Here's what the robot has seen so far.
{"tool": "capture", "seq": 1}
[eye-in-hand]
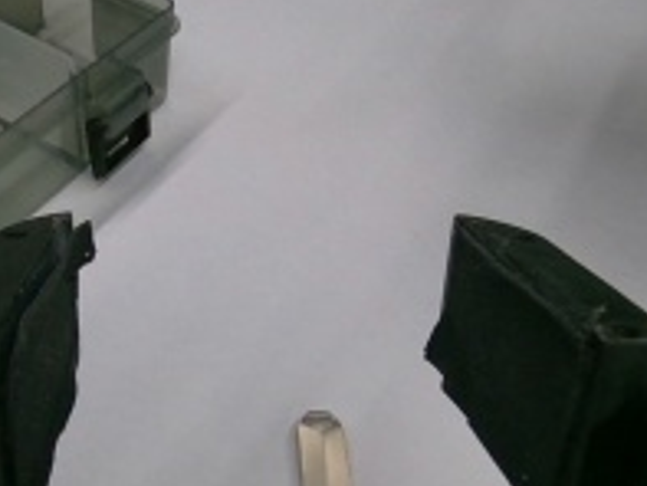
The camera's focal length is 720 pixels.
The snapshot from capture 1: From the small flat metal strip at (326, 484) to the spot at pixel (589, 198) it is 15.4 centimeters.
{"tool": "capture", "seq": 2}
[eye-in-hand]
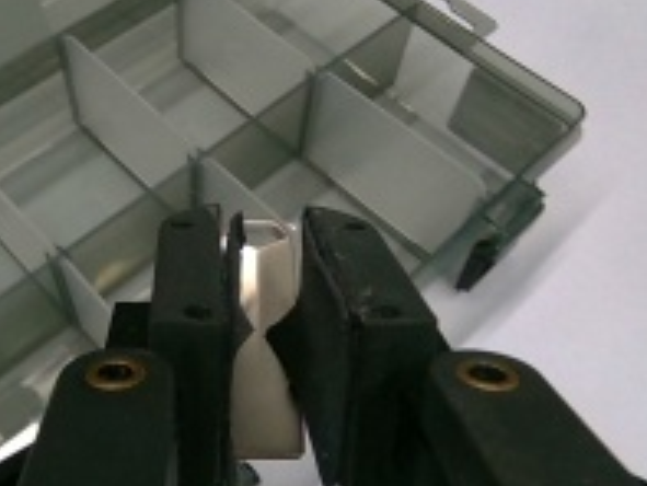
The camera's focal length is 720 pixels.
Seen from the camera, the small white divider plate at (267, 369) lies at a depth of 9.4 centimeters.
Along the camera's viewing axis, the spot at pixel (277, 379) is 9.4 centimeters out.
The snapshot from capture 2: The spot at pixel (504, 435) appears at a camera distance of 6.7 centimeters.
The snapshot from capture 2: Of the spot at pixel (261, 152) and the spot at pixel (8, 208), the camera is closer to the spot at pixel (8, 208).
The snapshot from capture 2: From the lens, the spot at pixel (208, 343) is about 7.7 centimeters away.
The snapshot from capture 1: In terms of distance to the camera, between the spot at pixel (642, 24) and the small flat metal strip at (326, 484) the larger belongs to the spot at pixel (642, 24).
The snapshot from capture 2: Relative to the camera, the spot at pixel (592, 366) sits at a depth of 22.6 centimeters.
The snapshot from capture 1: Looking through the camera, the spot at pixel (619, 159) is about 29.3 centimeters away.
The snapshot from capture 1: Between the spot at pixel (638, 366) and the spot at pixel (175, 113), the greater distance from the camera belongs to the spot at pixel (175, 113).
